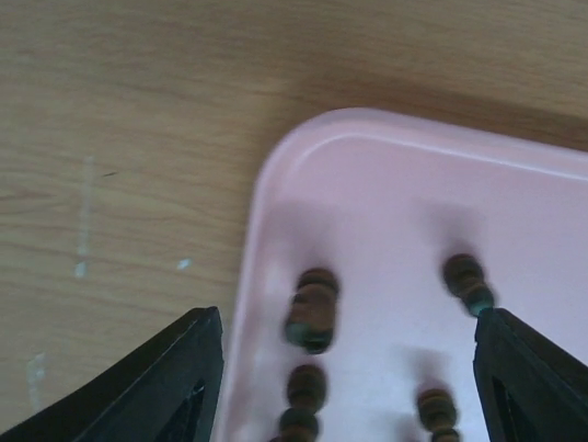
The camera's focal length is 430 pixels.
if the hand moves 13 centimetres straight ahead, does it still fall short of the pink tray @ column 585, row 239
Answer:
nope
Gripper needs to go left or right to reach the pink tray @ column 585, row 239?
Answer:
right
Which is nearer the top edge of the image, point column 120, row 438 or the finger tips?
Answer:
the finger tips
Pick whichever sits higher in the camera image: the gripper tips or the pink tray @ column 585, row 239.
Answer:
the pink tray @ column 585, row 239
